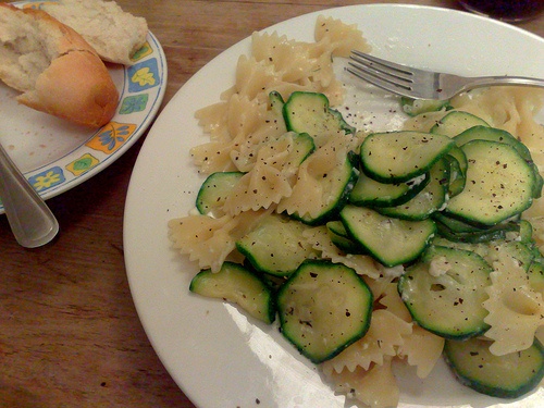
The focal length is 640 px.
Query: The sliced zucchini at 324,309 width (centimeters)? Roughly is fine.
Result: roughly 4 cm
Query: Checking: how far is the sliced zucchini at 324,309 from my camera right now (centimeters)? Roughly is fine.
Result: roughly 28 cm
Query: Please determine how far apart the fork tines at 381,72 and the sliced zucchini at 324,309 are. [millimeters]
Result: roughly 155 mm
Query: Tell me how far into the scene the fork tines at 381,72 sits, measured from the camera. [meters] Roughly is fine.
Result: roughly 0.37 m
